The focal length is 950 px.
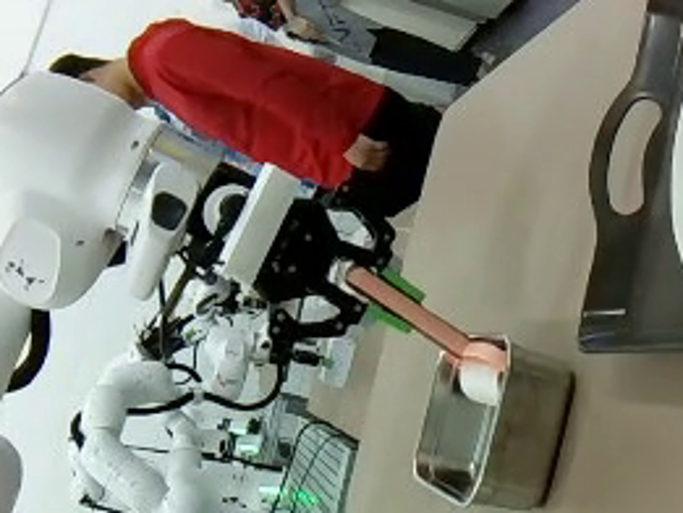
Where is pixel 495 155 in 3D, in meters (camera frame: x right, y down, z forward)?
(0.167, -0.113, 1.033)

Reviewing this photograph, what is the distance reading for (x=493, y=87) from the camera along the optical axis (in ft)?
3.686

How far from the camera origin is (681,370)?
51.8cm

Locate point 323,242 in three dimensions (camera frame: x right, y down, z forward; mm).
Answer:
(-14, -11, 710)

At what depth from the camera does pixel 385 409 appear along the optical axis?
47.02 inches

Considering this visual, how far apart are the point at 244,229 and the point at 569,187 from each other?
30.4 centimetres

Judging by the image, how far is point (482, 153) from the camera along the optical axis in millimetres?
1085

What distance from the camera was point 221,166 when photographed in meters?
0.662

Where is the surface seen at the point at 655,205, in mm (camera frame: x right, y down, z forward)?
(203, -37, 598)

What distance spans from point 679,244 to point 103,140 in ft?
1.323

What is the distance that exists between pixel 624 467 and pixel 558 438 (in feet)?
0.327

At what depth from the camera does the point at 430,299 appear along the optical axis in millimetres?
1124

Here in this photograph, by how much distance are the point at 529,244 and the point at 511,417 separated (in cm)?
24.4

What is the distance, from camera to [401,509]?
997 millimetres

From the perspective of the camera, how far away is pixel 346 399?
2.500 meters

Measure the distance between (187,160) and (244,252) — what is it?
0.296ft

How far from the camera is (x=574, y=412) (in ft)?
2.121

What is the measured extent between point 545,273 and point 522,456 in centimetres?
20.3
